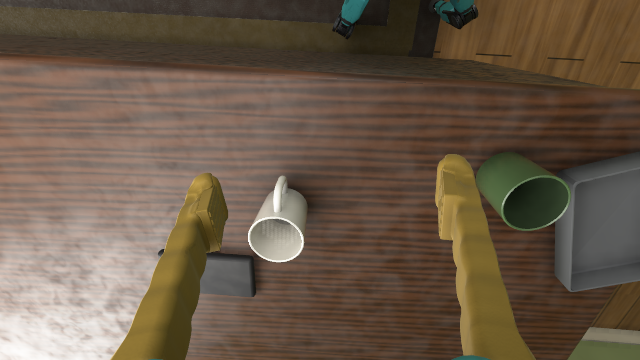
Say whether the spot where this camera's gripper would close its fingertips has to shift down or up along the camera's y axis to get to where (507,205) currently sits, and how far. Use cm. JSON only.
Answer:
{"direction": "down", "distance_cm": 3.4}

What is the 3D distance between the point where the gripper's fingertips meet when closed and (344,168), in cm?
28.9

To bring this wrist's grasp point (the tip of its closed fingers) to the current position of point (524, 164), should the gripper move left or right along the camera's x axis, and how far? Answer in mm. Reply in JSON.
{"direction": "right", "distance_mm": 266}

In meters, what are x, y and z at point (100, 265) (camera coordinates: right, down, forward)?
(-0.438, 0.171, 0.587)

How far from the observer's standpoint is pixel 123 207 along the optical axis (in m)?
0.52

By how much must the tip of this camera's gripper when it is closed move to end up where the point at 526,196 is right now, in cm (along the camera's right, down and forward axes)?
(30.2, 2.0, 26.0)

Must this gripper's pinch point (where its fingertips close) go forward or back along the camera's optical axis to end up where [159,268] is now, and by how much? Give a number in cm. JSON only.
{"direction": "back", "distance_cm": 6.8}

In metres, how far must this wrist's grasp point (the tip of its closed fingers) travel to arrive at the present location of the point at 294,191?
0.30

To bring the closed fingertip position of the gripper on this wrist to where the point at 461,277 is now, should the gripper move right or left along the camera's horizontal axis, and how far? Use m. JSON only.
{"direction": "right", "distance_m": 0.044}

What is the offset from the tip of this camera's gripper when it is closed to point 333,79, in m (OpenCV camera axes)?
(0.015, -0.143, 0.229)

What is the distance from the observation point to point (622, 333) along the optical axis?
1774 millimetres

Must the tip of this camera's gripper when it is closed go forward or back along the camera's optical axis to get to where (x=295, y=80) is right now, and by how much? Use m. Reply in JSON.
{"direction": "forward", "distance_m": 0.231}

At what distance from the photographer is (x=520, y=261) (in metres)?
0.52

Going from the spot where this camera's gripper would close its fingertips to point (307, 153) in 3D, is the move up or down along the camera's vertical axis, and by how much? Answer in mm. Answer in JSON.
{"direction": "up", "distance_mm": 45}

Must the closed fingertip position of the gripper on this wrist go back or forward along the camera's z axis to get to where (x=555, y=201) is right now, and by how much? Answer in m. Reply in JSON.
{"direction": "forward", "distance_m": 0.213}

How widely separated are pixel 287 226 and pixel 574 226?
47.3cm

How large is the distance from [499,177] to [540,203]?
0.254 ft

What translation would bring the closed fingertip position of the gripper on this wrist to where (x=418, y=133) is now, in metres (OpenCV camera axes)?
(0.140, -0.073, 0.254)

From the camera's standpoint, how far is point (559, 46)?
1.14 meters

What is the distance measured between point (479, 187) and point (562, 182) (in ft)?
0.34
